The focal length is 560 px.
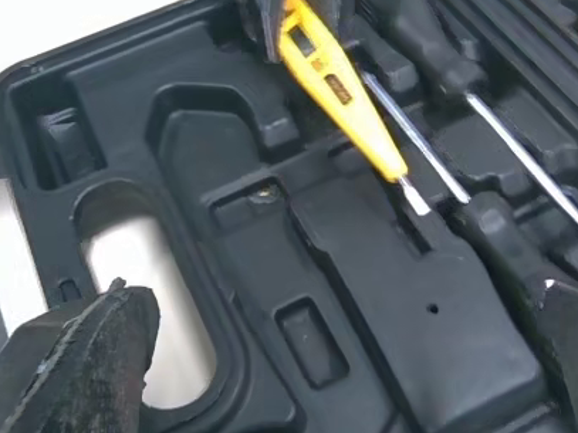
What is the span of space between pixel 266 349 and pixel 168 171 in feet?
0.26

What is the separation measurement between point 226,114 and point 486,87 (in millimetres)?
98

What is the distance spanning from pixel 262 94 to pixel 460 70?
7.3 centimetres

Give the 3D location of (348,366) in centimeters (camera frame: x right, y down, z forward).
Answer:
(1.7, 4.4, 16.1)

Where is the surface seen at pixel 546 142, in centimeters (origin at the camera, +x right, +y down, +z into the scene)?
(8.7, -2.5, 18.9)

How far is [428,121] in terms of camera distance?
20.6cm

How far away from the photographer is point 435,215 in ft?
0.59

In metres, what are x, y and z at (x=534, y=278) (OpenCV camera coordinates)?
(0.071, 0.018, 0.158)

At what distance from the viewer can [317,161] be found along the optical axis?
203 mm

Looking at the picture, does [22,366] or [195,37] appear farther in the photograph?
[195,37]

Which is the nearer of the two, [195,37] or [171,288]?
[171,288]

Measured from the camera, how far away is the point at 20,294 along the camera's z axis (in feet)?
0.64

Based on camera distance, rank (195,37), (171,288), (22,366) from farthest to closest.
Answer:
(195,37)
(171,288)
(22,366)

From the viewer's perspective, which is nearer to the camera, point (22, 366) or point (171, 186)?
point (22, 366)

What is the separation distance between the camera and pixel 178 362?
0.17 m

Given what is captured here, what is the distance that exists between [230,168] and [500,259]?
0.327 ft

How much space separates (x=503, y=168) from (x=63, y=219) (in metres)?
0.15

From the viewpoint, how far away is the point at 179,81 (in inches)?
8.74

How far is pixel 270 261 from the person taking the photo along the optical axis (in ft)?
0.60

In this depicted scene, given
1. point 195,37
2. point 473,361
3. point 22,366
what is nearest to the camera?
point 22,366

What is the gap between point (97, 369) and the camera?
72 mm

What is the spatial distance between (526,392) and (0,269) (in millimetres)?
179

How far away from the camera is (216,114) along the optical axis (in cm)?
22.2
